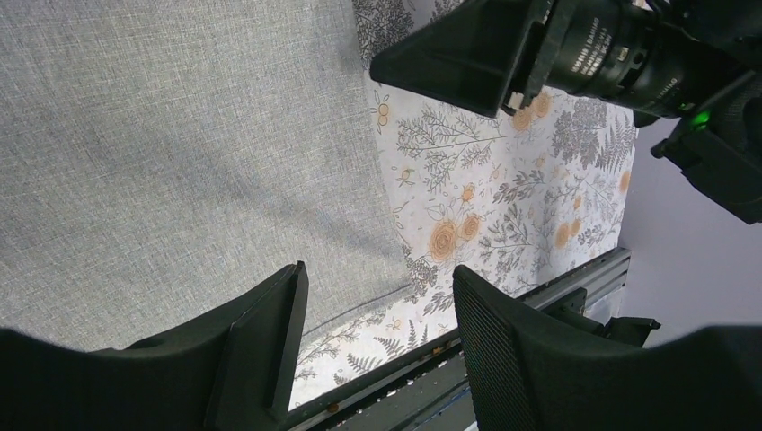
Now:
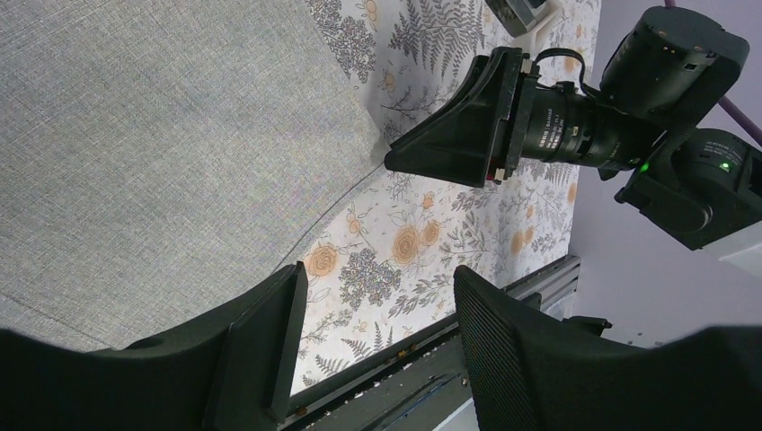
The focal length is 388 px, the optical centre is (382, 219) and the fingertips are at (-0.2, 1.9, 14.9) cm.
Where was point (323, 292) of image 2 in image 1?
[355, 290]
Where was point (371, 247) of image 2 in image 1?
[406, 243]
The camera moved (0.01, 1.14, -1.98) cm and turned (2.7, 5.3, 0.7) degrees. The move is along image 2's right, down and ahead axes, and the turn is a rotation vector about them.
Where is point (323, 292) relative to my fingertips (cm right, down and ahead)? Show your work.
Same point in image 1: (355, 290)
Lens distortion: small
Corrected for the turn = (355, 290) rotated by (-2.7, -5.3, -0.7) degrees = (319, 311)
Shift in y = 311 − 292 = 19 px
Pixels from centre = 311 − 219 = 92 px
Depth = (focal length × move down − pixels from centre × move ahead) / shift = (388 × 1.14 − 92 × (-1.98)) / 19 = (442.32 − (-182.16)) / 19 = 624.48 / 19 = 32.9 cm
Right of the camera = (x − centre x) × depth / focal length = (323 − 382) × 32.9 / 388 = -5.0 cm
Down from the camera = (y − centre y) × depth / focal length = (292 − 219) × 32.9 / 388 = 6.2 cm
Offset = (right, down, depth) − fingertips = (-5.0, 6.2, 32.9) − (-0.2, 1.9, 14.9) = (-4.8, 4.3, 18.0) cm
Between the fingers? no
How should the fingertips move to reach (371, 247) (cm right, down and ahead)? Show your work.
Same point in image 1: (406, 243)
Lens distortion: small
Corrected for the turn = (406, 243) rotated by (-2.7, -5.3, -0.7) degrees = (370, 261)
Shift in y = 261 − 247 = 14 px
Pixels from centre = 261 − 219 = 42 px
Depth = (focal length × move down − pixels from centre × move ahead) / shift = (388 × 1.14 − 42 × (-1.98)) / 14 = (442.32 − (-83.16)) / 14 = 525.48 / 14 = 37.5 cm
Right of the camera = (x − centre x) × depth / focal length = (371 − 382) × 37.5 / 388 = -1.1 cm
Down from the camera = (y − centre y) × depth / focal length = (247 − 219) × 37.5 / 388 = 2.7 cm
Offset = (right, down, depth) − fingertips = (-1.1, 2.7, 37.5) − (-0.2, 1.9, 14.9) = (-0.9, 0.8, 22.6) cm
Between the fingers? no
